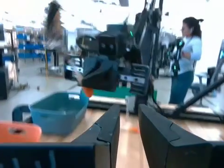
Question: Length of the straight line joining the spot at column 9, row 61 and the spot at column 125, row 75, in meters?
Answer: 4.80 meters.

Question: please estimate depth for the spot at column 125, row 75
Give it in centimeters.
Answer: 29 centimeters.

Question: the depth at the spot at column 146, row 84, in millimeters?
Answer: 284 millimeters.

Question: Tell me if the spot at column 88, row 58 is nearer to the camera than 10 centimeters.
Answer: No.

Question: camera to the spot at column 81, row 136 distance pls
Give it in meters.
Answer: 0.06 meters.

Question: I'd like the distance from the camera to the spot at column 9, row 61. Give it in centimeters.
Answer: 414 centimeters.

